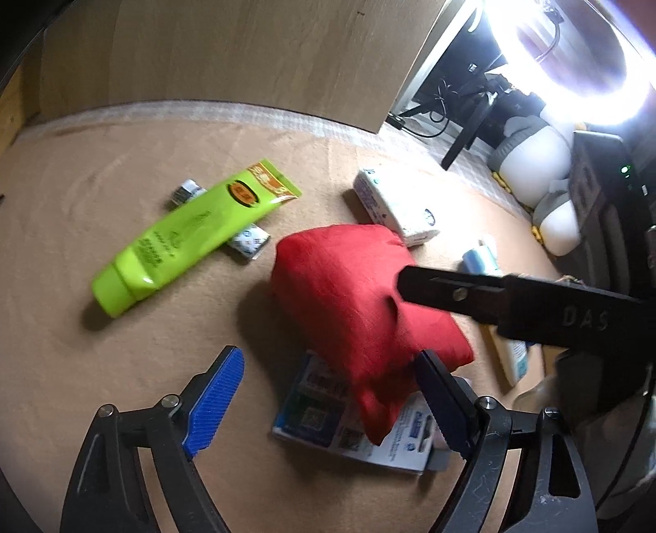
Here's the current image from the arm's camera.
Tell me the depth offset from the red pouch at <361, 304> to the spot at <351, 244>.

22 mm

Tell me the depth offset from the tan tabletop at <123, 369> to the spot at <424, 105>.

226 mm

Out of the blue-and-white leaflet at <320, 418> and the spot at <520, 216>, which is closer in?

the blue-and-white leaflet at <320, 418>

Estimate the camera's range to the spot at <280, 244>.

137 mm

Of the spot at <176, 332> and the spot at <511, 135>, which one is farther from the camera?

the spot at <511, 135>

